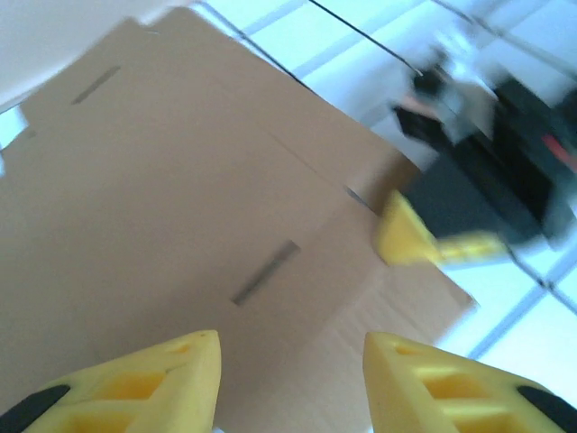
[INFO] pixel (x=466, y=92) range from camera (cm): 20
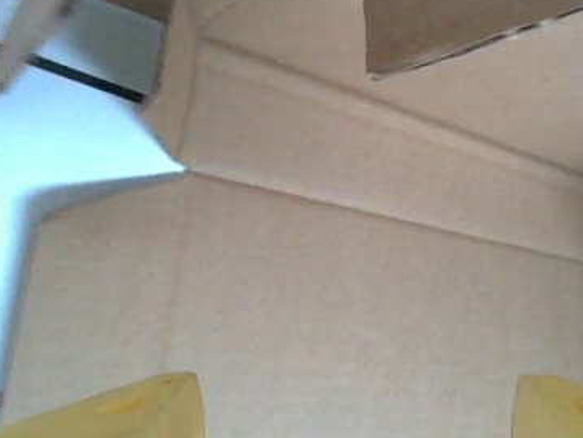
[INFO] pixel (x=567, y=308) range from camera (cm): 33
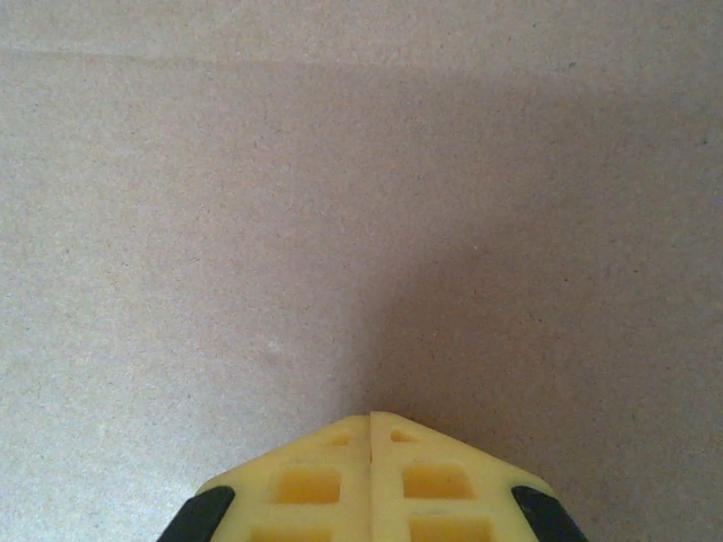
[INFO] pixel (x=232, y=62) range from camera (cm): 10
